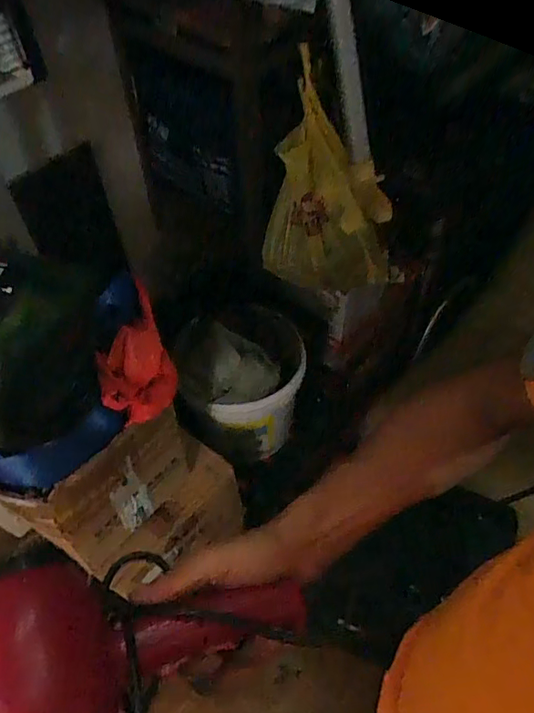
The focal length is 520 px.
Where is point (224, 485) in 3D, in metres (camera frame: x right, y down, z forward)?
(-0.086, 0.261, 1.043)

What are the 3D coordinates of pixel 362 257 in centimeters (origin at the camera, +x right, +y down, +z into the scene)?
(18.5, -19.2, 100.2)

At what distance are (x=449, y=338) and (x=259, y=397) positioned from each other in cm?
93.2

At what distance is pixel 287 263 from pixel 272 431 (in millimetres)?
388

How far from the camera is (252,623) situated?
374 millimetres

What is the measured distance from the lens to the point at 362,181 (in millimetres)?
776

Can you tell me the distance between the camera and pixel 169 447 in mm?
867

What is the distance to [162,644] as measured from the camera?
0.351m

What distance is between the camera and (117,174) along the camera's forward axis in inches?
39.82

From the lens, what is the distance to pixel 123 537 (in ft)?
2.970

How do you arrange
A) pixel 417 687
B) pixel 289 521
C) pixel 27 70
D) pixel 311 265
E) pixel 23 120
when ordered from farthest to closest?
pixel 311 265 > pixel 23 120 > pixel 27 70 > pixel 417 687 > pixel 289 521

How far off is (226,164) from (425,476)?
30.08 inches

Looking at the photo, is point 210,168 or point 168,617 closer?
point 168,617

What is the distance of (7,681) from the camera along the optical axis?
326 millimetres

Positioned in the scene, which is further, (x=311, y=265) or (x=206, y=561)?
(x=311, y=265)

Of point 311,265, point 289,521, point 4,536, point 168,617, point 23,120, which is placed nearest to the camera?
point 168,617

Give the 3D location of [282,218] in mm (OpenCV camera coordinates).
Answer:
(30, -277, 1037)

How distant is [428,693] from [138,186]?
98.3cm

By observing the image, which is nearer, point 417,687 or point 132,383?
point 417,687

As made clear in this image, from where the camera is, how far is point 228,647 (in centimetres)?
36.6

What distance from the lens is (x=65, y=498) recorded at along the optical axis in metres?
0.679

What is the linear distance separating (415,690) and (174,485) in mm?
590

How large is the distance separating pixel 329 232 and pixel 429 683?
71.5 centimetres
